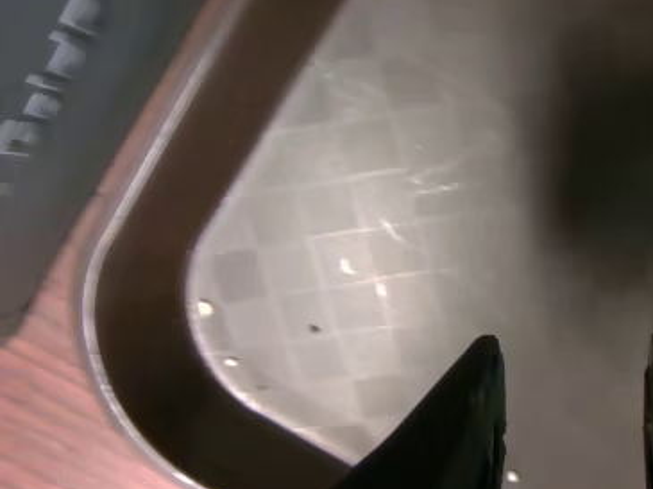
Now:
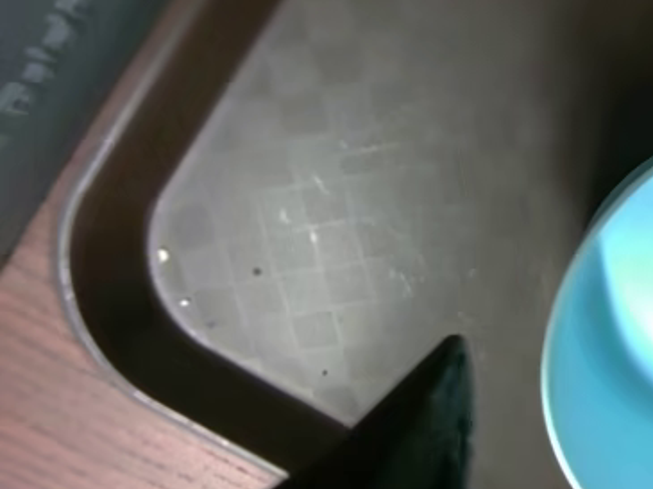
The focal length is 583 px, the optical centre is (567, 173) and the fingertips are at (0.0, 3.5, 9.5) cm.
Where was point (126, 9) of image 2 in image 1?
[151, 15]
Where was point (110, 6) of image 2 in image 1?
[129, 8]
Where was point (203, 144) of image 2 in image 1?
[250, 179]
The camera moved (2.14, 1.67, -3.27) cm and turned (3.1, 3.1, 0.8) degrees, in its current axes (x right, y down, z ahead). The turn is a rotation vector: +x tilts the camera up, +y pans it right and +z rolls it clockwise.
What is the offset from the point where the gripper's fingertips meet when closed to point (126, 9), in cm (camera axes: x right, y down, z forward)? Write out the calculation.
Same point in image 1: (151, 15)
Lens distortion: small
Corrected for the turn = (151, 15) rotated by (-3.1, -3.1, -0.8) degrees = (105, 49)
Parallax in y = 49 - 9 = 40 px
Pixels from centre = 49 - 173 = -124 px
Depth = (focal length * move down - pixels from centre * move ahead) / parallax = (583 * 1.67 - (-124) * (-3.27)) / 40 = (973.61 - 405.48) / 40 = 568.13 / 40 = 14.2 cm
Right of the camera ≈ -10.9 cm
Down from the camera ≈ -4.0 cm
From the fingertips = (right, down, depth) - fingertips = (-10.9, -4.0, 14.2) - (0.0, 3.5, 9.5) = (-10.9, -7.5, 4.7) cm
Between the fingers? no
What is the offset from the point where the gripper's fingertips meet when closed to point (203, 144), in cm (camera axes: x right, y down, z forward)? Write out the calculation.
Same point in image 1: (250, 179)
Lens distortion: small
Corrected for the turn = (250, 179) rotated by (-3.1, -3.1, -0.8) degrees = (207, 216)
Parallax in y = 216 - 144 = 72 px
Pixels from centre = 216 - 173 = 43 px
Depth = (focal length * move down - pixels from centre * move ahead) / parallax = (583 * 1.67 - 43 * (-3.27)) / 72 = (973.61 - (-140.61)) / 72 = 1114.22 / 72 = 15.5 cm
Right of the camera ≈ -9.8 cm
Down from the camera ≈ -0.8 cm
From the fingertips = (right, down, depth) - fingertips = (-9.8, -0.8, 15.5) - (0.0, 3.5, 9.5) = (-9.8, -4.3, 6.0) cm
Between the fingers? no
